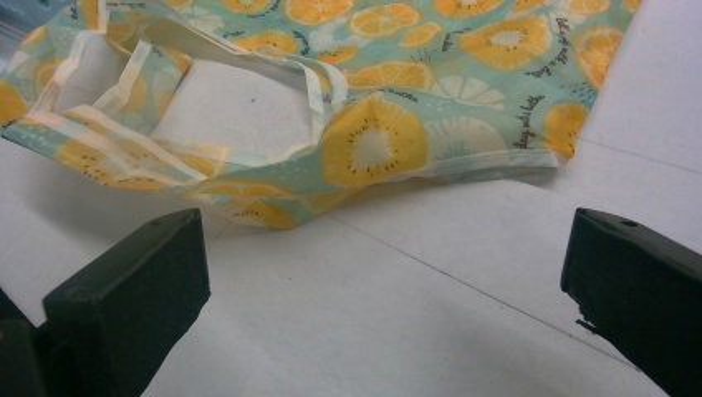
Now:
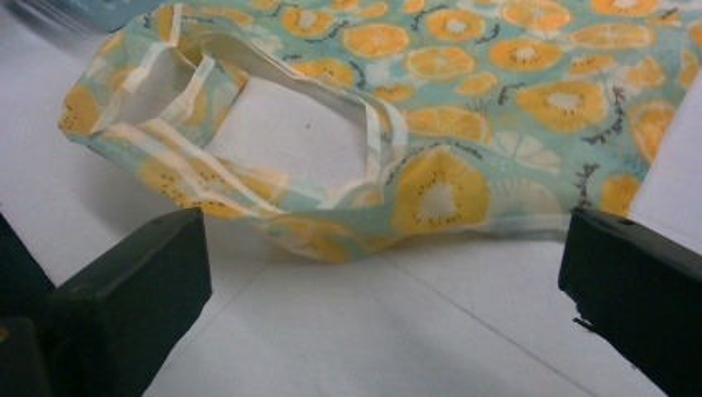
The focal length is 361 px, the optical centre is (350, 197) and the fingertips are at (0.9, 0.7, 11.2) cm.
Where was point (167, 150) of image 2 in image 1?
[91, 132]
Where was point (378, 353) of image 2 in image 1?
[328, 311]
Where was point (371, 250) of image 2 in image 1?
[317, 211]
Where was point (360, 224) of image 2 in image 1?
[290, 180]
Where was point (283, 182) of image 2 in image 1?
[225, 155]
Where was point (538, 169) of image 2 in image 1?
[479, 106]
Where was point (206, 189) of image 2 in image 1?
[135, 167]
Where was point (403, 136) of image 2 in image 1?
[342, 93]
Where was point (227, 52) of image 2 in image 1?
[169, 38]
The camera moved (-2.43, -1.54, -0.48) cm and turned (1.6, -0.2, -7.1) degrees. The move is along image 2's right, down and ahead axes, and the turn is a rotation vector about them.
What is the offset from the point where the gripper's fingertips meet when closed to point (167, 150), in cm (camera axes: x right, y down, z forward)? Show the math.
Match in image 1: (91, 132)
Lens distortion: small
Corrected for the turn = (91, 132) rotated by (-1.6, 0.2, 7.1) degrees = (104, 111)
Disparity in x = 104 - 167 = -63 px
Pixels from centre = 104 - 350 = -246 px
Depth = (focal length * move right - pixels from centre * move ahead) / disparity = (361 * (-2.43) - (-246) * (-0.48)) / (-63) = (-877.23 - 118.08) / (-63) = -995.31 / (-63) = 15.8 cm
Right of the camera = (x - centre x) * depth / focal length = (167 - 350) * 15.8 / 361 = -8.0 cm
Down from the camera = (y - centre y) * depth / focal length = (150 - 197) * 15.8 / 361 = -2.1 cm
From the fingertips = (right, down, depth) - fingertips = (-8.0, -2.1, 15.8) - (0.9, 0.7, 11.2) = (-8.9, -2.8, 4.6) cm
Would the fingertips close on that exact spot? no
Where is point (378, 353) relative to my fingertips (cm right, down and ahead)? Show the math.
Match in image 1: (328, 311)
Lens distortion: small
Corrected for the turn = (328, 311) rotated by (-1.6, 0.2, 7.1) degrees = (314, 319)
Disparity in x = 314 - 378 = -64 px
Pixels from centre = 314 - 350 = -36 px
Depth = (focal length * move right - pixels from centre * move ahead) / disparity = (361 * (-2.43) - (-36) * (-0.48)) / (-64) = (-877.23 - 17.28) / (-64) = -894.51 / (-64) = 14.0 cm
Right of the camera = (x - centre x) * depth / focal length = (378 - 350) * 14.0 / 361 = 1.1 cm
Down from the camera = (y - centre y) * depth / focal length = (353 - 197) * 14.0 / 361 = 6.0 cm
From the fingertips = (right, down, depth) - fingertips = (1.1, 6.0, 14.0) - (0.9, 0.7, 11.2) = (0.2, 5.3, 2.8) cm
Would the fingertips close on that exact spot? no
